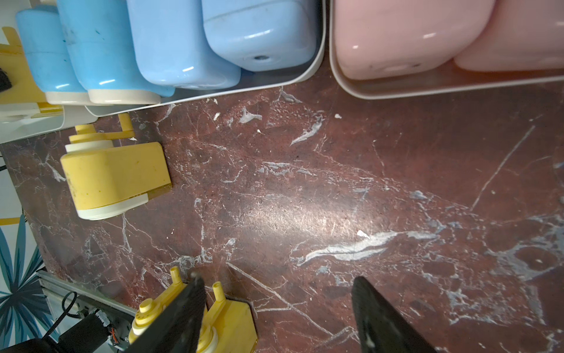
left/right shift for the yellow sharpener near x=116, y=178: left: 16.5 cm
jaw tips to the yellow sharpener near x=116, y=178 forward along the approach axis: 11.4 cm
